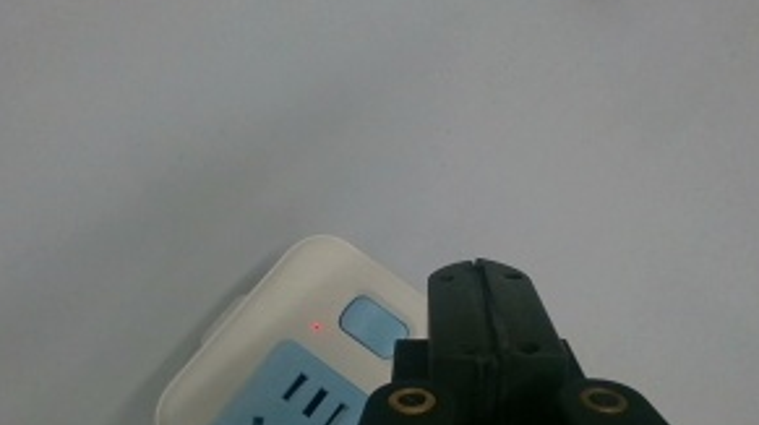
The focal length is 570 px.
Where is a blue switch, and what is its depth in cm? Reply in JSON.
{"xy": [371, 324], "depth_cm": 15.3}
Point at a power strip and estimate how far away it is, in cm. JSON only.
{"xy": [262, 400], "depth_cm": 14.1}
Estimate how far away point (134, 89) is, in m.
0.200
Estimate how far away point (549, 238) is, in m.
0.203
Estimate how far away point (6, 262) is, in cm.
17.3
